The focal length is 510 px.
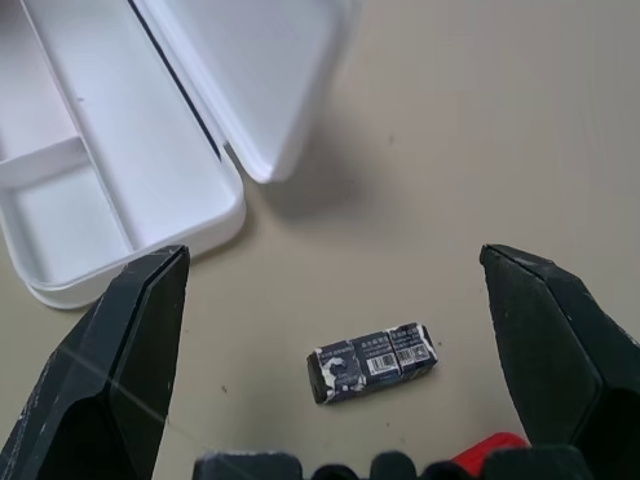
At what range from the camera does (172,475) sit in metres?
0.155

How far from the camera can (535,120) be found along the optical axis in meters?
0.250

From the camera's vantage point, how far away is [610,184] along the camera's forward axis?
236 millimetres

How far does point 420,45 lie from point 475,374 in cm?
17.0

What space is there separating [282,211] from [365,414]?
84mm

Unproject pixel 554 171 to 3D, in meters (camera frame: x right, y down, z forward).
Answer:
(0.106, -0.031, 0.235)

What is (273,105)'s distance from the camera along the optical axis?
17.7cm

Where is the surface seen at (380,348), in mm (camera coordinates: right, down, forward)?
(20, 35, 168)

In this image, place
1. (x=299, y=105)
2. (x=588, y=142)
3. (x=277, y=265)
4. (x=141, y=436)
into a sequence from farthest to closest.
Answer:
(x=588, y=142) → (x=277, y=265) → (x=299, y=105) → (x=141, y=436)

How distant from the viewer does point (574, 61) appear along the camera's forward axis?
0.904 feet

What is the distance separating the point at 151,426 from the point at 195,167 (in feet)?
0.419

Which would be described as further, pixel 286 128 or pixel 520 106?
pixel 520 106

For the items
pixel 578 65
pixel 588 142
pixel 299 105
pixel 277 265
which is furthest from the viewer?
pixel 578 65

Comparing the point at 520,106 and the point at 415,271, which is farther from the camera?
the point at 520,106

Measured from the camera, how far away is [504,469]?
63 mm

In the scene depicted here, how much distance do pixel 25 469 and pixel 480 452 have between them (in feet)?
0.468

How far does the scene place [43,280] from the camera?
17.4cm

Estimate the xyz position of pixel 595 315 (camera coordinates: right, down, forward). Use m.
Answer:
(0.048, 0.013, 0.090)

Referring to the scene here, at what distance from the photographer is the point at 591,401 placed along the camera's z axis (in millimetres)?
80

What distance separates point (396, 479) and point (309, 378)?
0.115 meters

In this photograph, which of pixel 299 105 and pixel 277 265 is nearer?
pixel 299 105

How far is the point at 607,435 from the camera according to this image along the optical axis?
0.267 feet

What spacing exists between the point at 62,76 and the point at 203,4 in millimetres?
71
